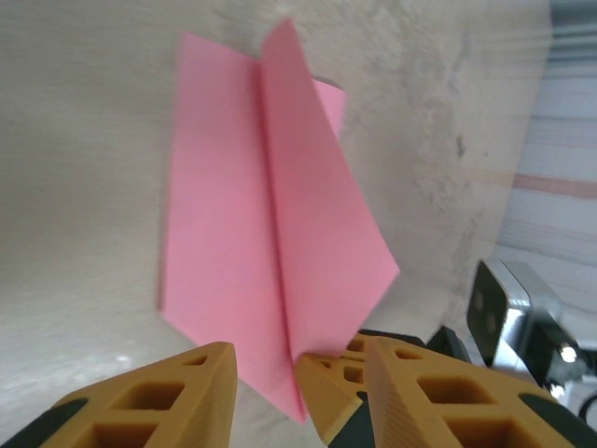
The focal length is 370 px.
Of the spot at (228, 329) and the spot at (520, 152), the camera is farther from the spot at (520, 152).
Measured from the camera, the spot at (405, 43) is 23.3 cm away.
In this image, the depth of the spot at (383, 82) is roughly 22.4 cm.
